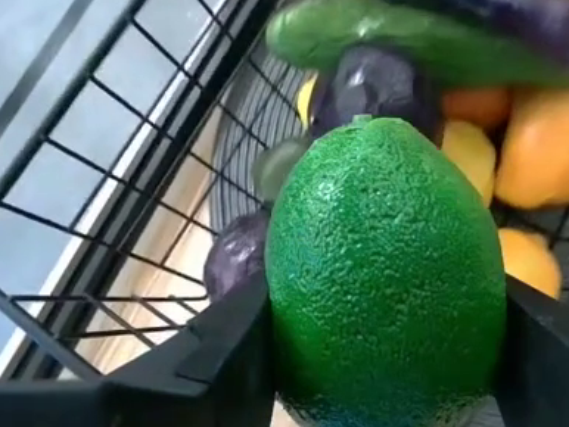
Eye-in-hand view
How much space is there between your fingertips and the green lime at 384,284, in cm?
approximately 3.2 cm
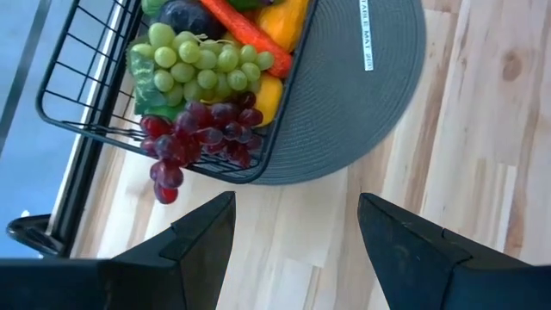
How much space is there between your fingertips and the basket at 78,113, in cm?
approximately 41.1 cm
